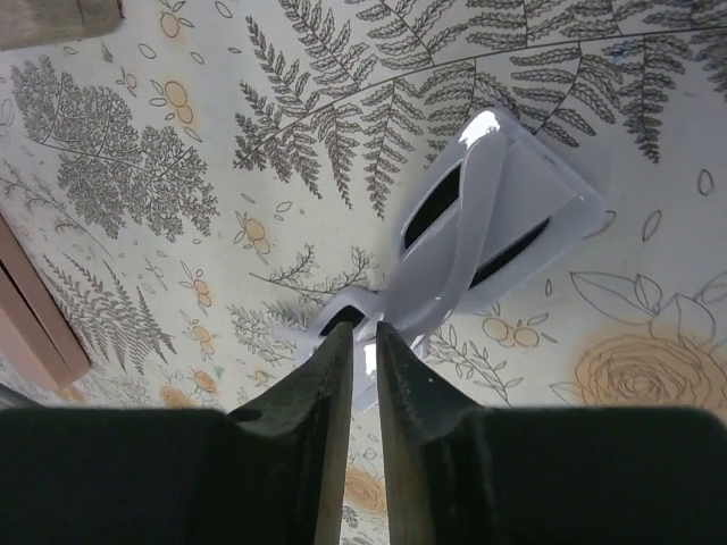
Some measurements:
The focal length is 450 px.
From where the picture was taken, the surface at (208, 401) is about eleven inches away.
From where the picture was taken, the surface at (675, 329) is about five inches away.
From where the picture was taken, the surface at (631, 495) is about one inch away.
